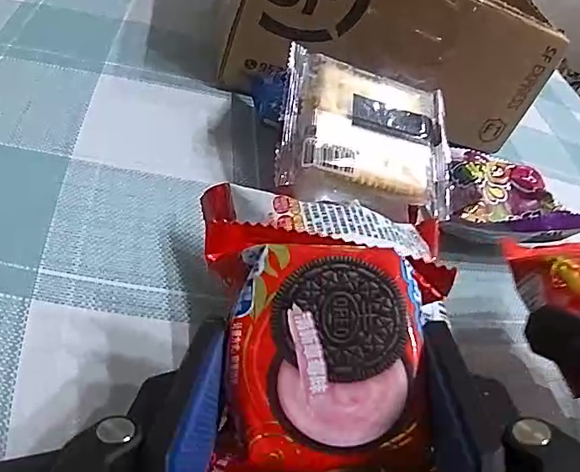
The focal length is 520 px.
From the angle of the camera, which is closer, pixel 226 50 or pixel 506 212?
pixel 506 212

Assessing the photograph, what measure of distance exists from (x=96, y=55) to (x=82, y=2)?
0.286ft

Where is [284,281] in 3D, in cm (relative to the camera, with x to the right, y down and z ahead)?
(-0.1, 1.1, 11.9)

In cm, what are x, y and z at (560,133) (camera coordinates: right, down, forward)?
(29.3, -10.9, 50.1)

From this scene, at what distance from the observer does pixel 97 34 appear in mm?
349

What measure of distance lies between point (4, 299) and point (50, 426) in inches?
2.31

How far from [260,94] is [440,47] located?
0.134m

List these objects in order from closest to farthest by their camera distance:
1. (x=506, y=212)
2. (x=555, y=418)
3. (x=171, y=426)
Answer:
(x=171, y=426) < (x=555, y=418) < (x=506, y=212)

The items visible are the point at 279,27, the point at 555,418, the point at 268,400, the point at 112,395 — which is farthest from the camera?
the point at 279,27

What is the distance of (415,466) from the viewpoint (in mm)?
103

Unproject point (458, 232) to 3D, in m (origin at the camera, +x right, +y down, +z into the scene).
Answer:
(0.096, -0.002, 0.287)

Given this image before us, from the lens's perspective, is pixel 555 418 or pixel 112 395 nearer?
pixel 112 395

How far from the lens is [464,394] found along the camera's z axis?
9.0 cm

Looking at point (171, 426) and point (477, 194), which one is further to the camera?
point (477, 194)

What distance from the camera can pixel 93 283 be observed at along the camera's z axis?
0.213m

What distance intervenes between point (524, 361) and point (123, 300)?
0.204 m

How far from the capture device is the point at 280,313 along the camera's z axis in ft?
0.376

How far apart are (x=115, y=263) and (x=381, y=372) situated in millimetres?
154

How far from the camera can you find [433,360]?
0.103 meters

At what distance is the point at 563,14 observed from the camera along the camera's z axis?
2.452 m

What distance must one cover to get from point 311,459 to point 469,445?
0.036 m

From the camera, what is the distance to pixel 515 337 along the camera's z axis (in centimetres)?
26.4

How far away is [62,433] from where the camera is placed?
164 millimetres
